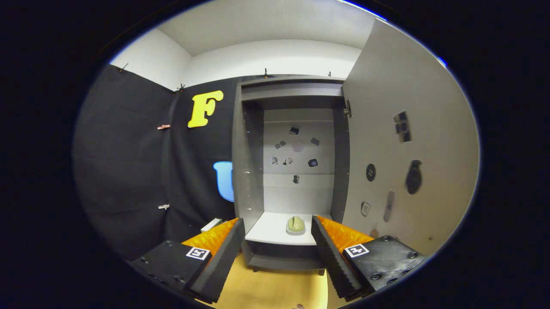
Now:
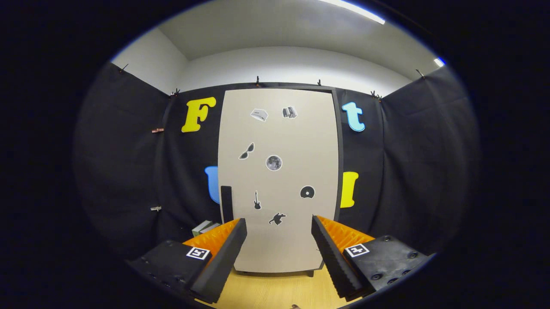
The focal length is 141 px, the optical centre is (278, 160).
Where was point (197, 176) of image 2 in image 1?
[205, 172]
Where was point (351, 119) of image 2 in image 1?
hidden
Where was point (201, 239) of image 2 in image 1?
on the gripper
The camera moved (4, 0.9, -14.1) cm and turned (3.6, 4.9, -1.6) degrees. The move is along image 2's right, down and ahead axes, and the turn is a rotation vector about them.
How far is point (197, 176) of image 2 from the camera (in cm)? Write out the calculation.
Match in image 1: (205, 172)
Lens distortion: too large to triangulate
Depth by eye ≈ 81.3 cm
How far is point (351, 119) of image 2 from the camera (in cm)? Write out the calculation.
Match in image 1: hidden, so can't triangulate
Depth by eye ≈ 81.1 cm
